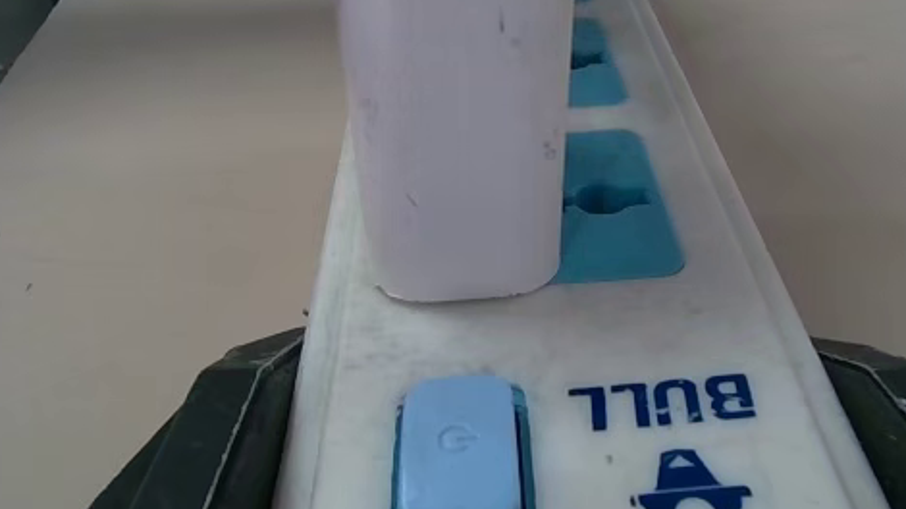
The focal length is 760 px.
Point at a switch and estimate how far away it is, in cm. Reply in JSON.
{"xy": [459, 455], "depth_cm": 6.8}
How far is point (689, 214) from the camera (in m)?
0.094
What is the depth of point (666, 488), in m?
0.069
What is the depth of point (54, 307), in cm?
13.9
